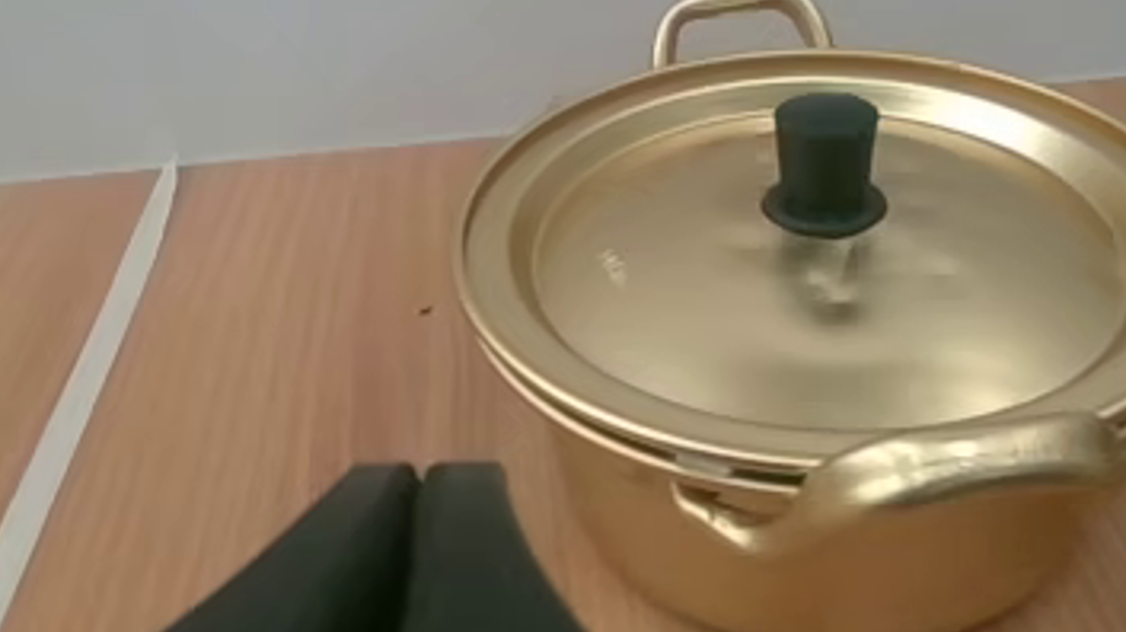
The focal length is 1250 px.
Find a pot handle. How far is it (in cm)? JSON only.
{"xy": [945, 464], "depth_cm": 19.2}
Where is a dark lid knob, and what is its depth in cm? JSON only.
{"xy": [824, 199], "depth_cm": 27.3}
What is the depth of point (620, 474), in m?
0.246
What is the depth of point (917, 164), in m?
0.300
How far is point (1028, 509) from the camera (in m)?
0.234
